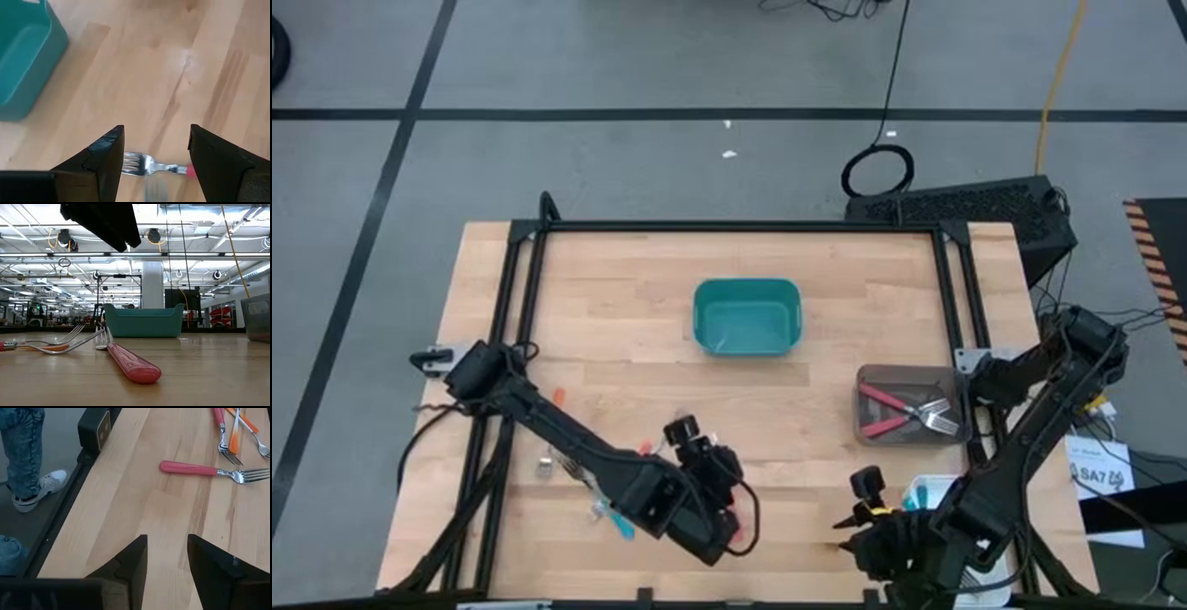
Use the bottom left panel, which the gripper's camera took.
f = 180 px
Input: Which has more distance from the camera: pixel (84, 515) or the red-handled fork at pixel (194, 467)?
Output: The red-handled fork at pixel (194, 467).
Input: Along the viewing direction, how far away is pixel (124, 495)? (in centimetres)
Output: It's roughly 26.3 centimetres from the lens.
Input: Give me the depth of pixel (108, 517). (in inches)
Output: Approximately 9.8 inches.
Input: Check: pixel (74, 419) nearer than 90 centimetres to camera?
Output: no
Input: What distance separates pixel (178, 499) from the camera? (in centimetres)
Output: About 27.4 centimetres from the camera.
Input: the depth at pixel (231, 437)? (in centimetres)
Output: Looks like 32.7 centimetres.
